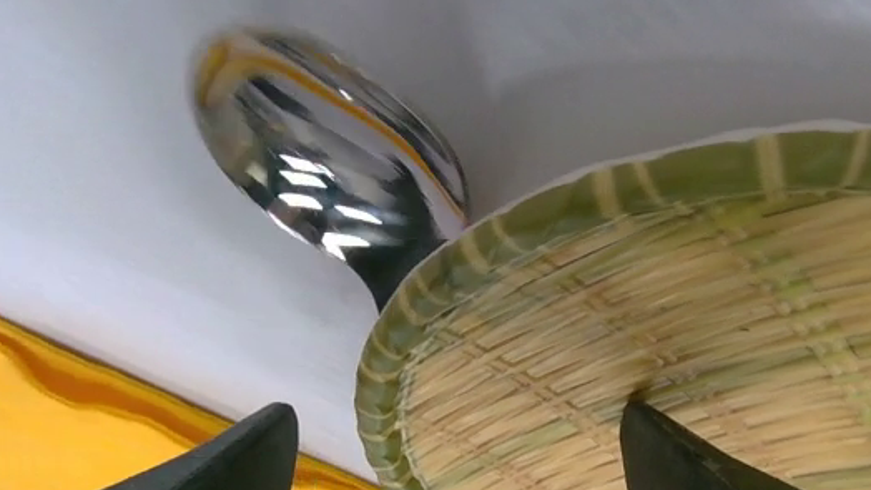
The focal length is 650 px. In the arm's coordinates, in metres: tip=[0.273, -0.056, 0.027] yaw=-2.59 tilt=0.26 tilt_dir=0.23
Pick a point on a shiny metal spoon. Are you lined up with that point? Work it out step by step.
Shiny metal spoon: pixel (324, 151)
Where the gripper would land: (457, 412)
Offset right in the picture ≈ -0.025 m
Offset up in the picture ≈ 0.061 m
Picture right, in the arm's axes = (cos(yaw), sin(yaw)) = (cos(-2.59), sin(-2.59)) = (-0.852, -0.524)
Picture up, in the arm's axes = (-sin(yaw), cos(yaw)) = (0.524, -0.852)
Move = offset right × picture right + offset up × picture up = -0.025 × (-0.852, -0.524) + 0.061 × (0.524, -0.852) = (0.053, -0.039) m
New position = tip + move = (0.273, -0.056) + (0.053, -0.039) = (0.326, -0.095) m
Length of the move = √(0.053² + (-0.039)²) = 0.066 m
Lined up (within 0.02 m)? 0.066 ≥ 0.02, so no
